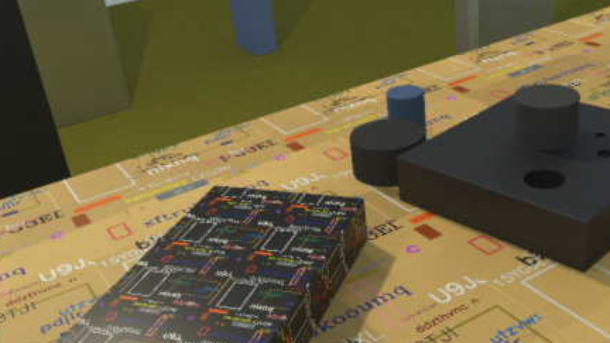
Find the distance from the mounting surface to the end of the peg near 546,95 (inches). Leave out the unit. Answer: 1.2
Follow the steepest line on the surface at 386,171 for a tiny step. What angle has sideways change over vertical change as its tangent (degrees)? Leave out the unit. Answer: 0
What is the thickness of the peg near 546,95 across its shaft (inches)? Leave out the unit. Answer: 1.8
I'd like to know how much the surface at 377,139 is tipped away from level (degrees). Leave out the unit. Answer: 0
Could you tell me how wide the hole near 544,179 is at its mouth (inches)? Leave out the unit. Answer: 1.0
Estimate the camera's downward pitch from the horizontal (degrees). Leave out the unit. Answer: 26
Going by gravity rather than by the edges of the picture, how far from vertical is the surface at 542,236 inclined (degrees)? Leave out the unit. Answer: 0
